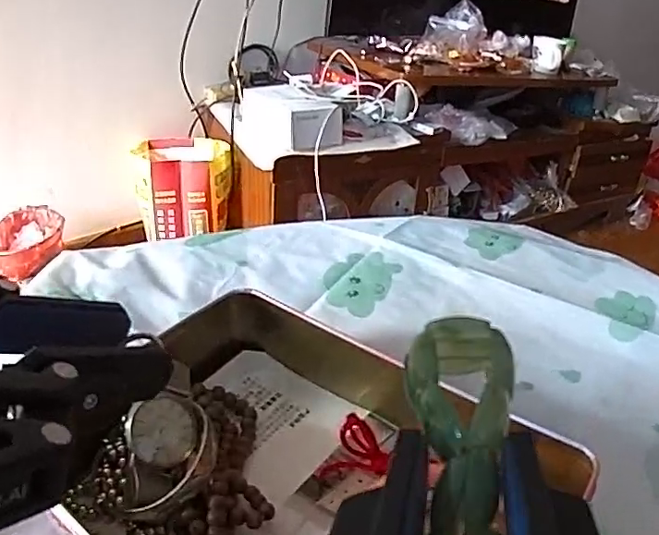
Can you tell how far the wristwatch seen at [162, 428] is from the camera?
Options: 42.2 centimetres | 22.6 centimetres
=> 22.6 centimetres
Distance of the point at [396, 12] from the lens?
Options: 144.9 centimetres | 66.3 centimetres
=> 144.9 centimetres
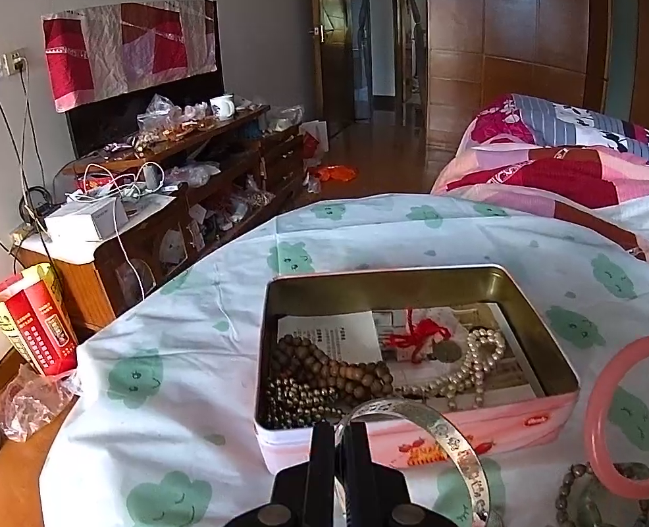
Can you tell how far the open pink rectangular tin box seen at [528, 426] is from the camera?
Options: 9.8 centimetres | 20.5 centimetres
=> 20.5 centimetres
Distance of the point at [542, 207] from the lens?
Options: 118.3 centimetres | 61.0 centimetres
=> 61.0 centimetres
